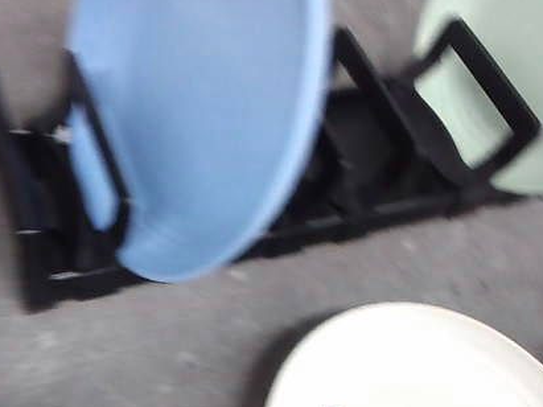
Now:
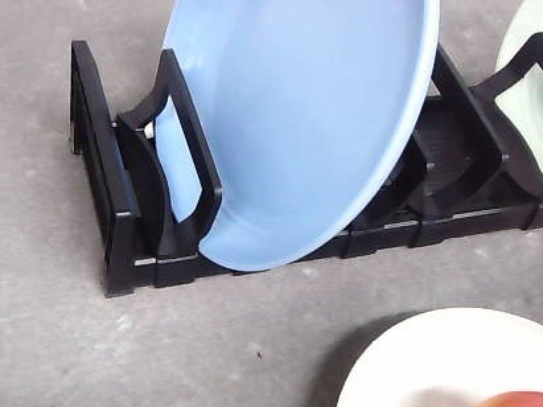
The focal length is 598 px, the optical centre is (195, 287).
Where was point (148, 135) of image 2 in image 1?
[60, 141]
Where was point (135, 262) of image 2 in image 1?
[52, 276]
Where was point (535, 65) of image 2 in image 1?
[452, 52]
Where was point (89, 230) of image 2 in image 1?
[5, 244]
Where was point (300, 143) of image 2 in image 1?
[215, 147]
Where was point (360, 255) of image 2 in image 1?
[285, 254]
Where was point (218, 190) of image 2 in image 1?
[130, 201]
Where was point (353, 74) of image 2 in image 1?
[261, 77]
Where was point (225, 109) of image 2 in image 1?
[140, 111]
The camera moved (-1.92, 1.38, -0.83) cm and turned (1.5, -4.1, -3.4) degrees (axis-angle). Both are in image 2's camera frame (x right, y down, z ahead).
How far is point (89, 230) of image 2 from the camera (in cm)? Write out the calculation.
Match in image 1: (5, 244)
Lens distortion: small
Corrected for the turn = (5, 244) rotated by (-1.5, 4.1, 3.4) degrees = (54, 251)
Disparity in x = 54 - 89 = -35 px
Pixels from centre = 54 - 195 = -141 px
Depth = (focal length * move right - pixels from centre * move ahead) / disparity = (598 * (-1.92) - (-141) * (-0.83)) / (-35) = (-1148.16 - 117.03) / (-35) = -1265.19 / (-35) = 36.1 cm
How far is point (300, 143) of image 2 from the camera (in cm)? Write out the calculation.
Match in image 1: (215, 147)
Lens distortion: small
Corrected for the turn = (215, 147) rotated by (-1.5, 4.1, 3.4) degrees = (266, 165)
Disparity in x = 266 - 300 = -34 px
Pixels from centre = 266 - 195 = 71 px
Depth = (focal length * move right - pixels from centre * move ahead) / disparity = (598 * (-1.92) - 71 * (-0.83)) / (-34) = (-1148.16 - (-58.93)) / (-34) = -1089.23 / (-34) = 32.0 cm
